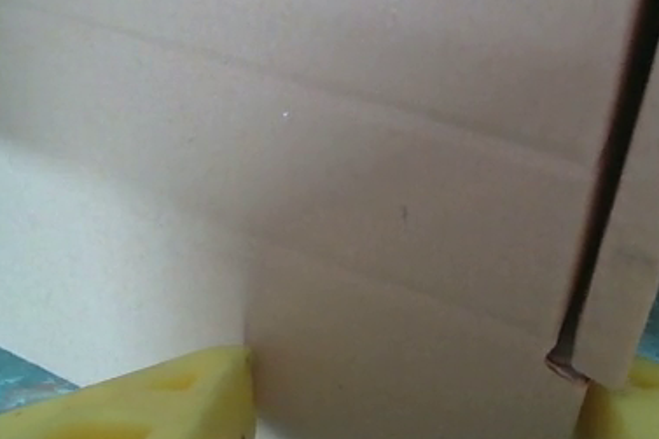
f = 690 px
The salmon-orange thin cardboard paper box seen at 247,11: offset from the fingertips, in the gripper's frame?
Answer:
left by 0.8 in; up by 1.9 in; forward by 0.3 in
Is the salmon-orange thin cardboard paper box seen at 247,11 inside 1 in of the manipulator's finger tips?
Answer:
no
